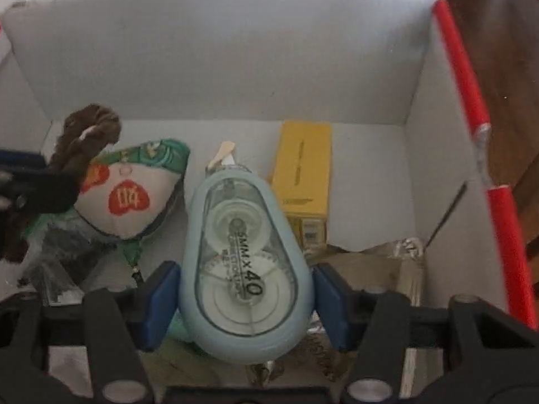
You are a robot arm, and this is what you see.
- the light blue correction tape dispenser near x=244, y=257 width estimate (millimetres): 43
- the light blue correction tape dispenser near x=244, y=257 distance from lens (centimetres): 14
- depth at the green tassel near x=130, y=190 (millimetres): 222
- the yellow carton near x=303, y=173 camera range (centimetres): 22
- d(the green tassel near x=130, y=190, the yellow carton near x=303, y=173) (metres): 0.09
